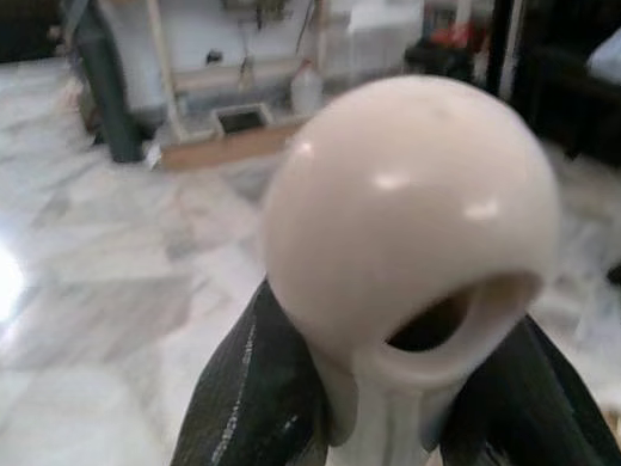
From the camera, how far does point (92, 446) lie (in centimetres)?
93.3

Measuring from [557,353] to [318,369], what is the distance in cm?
3.6

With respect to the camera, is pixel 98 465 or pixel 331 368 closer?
pixel 331 368

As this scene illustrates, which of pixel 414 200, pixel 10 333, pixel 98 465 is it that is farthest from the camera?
pixel 10 333

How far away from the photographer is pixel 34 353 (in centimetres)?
112.9

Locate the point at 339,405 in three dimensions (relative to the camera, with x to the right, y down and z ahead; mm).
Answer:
(4, 24, 67)

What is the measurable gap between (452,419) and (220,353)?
0.038 meters

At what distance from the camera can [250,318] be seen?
71mm

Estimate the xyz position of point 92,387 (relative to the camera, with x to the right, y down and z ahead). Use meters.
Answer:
(-0.455, 0.324, 1.039)

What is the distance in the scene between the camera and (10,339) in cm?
117.1

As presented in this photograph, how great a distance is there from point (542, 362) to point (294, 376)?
35 millimetres

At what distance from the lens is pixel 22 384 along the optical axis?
1056mm

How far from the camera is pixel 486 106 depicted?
6.4cm

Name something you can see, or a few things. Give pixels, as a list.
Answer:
- cream broom handle [412, 347]

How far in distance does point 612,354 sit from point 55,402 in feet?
3.868

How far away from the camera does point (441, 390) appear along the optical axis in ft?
0.207

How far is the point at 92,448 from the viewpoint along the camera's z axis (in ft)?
3.054

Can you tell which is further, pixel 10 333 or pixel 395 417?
pixel 10 333
